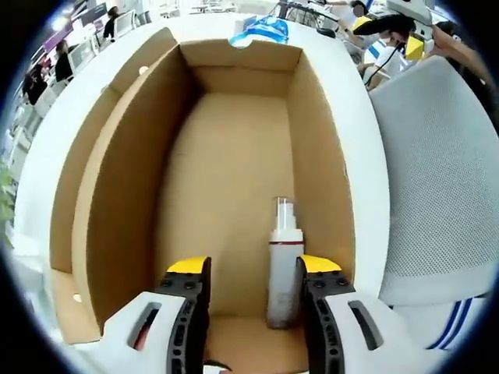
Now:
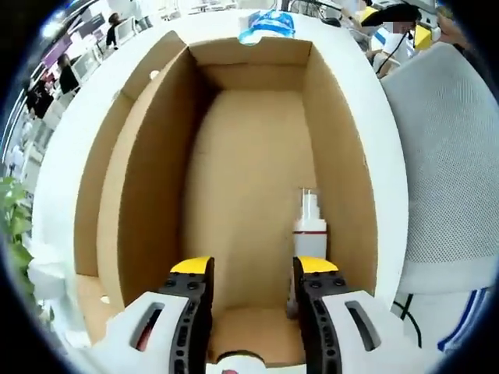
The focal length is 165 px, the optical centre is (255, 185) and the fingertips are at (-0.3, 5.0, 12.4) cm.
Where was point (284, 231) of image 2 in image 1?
[260, 240]
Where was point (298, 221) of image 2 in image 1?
[273, 231]
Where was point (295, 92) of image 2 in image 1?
[281, 98]
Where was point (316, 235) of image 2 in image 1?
[292, 246]
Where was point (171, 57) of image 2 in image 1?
[160, 54]
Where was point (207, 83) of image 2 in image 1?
[197, 84]
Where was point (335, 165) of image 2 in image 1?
[314, 174]
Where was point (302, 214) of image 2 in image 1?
[277, 224]
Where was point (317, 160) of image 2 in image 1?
[297, 168]
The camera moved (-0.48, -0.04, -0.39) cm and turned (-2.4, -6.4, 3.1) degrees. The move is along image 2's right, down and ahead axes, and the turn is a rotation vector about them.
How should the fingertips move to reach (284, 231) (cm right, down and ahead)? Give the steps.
In image 1: (260, 240)
Lens distortion: small
Corrected for the turn = (260, 240) rotated by (2.4, 6.4, -3.1) degrees = (281, 232)
Disparity in x = 281 - 284 = -3 px, too small to triangulate
Depth ≈ 15.8 cm
Right of the camera ≈ 2.9 cm
Down from the camera ≈ 4.5 cm
From the fingertips = (right, down, depth) - fingertips = (2.9, 4.5, 15.8) - (-0.3, 5.0, 12.4) = (3.2, -0.5, 3.4) cm
Would closing now pinch that exact spot? no
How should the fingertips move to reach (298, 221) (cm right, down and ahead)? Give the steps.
In image 1: (273, 231)
Lens distortion: small
Corrected for the turn = (273, 231) rotated by (2.4, 6.4, -3.1) degrees = (294, 223)
Disparity in x = 294 - 298 = -4 px, too small to triangulate
Depth ≈ 13.7 cm
Right of the camera ≈ 3.7 cm
Down from the camera ≈ 3.1 cm
From the fingertips = (right, down, depth) - fingertips = (3.7, 3.1, 13.7) - (-0.3, 5.0, 12.4) = (4.0, -1.9, 1.3) cm
Would closing now pinch that exact spot? no
